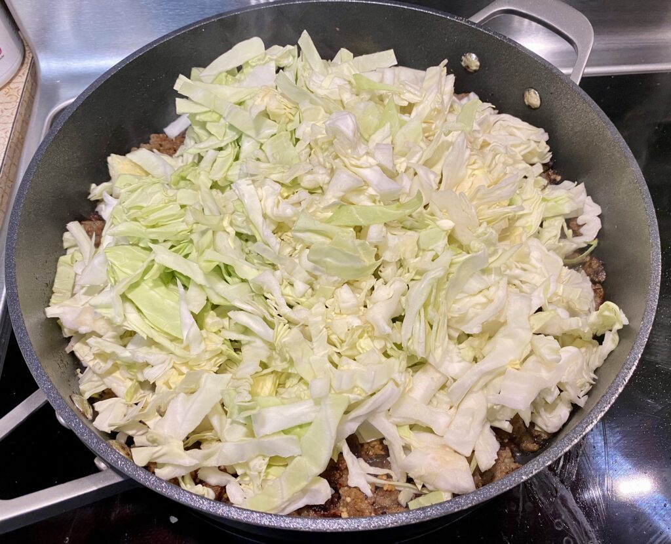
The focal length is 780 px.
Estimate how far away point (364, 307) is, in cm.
37.4
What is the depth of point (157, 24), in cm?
50.3
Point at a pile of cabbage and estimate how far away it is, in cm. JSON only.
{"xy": [332, 282], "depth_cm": 36.6}
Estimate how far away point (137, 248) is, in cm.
39.1
